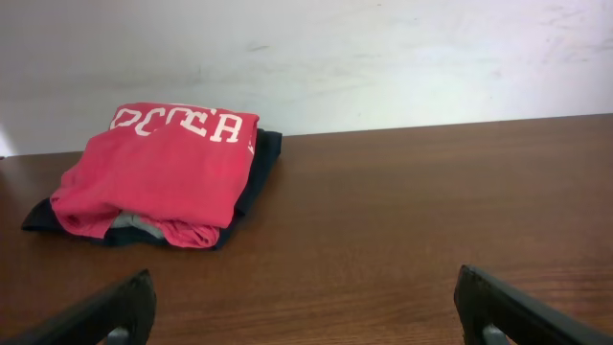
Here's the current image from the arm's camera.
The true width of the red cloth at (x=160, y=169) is 7.5 inches.
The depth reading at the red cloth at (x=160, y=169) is 13.8 inches.
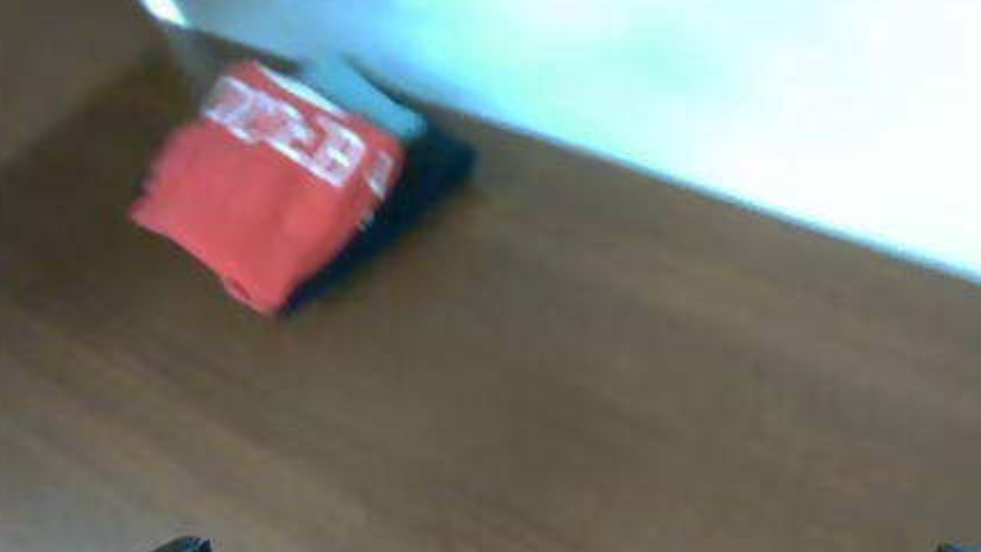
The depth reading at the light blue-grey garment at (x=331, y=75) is 30.8 inches.
